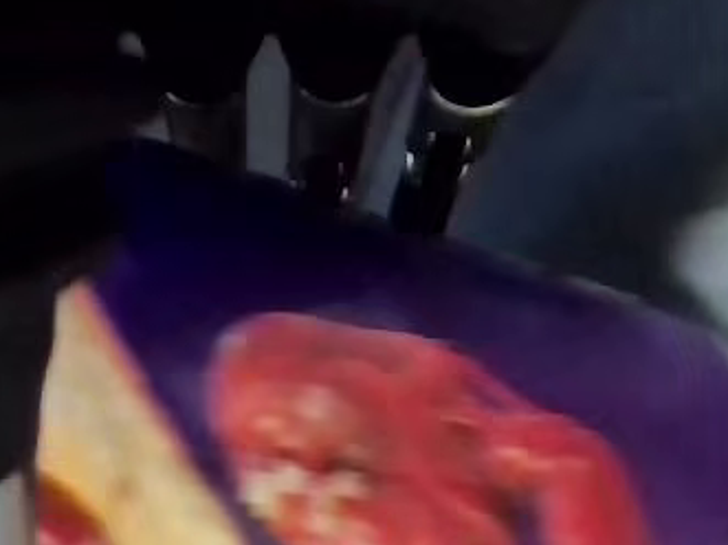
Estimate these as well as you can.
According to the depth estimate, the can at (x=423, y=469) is 8.7 centimeters from the camera.
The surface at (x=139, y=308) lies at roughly 7.6 centimeters from the camera.
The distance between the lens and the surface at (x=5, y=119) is 4.5 centimeters.
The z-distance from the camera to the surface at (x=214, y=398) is 7.8 centimeters.
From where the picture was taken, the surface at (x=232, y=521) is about 8.0 centimeters away.
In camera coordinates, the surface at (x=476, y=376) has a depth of 9.1 centimeters.
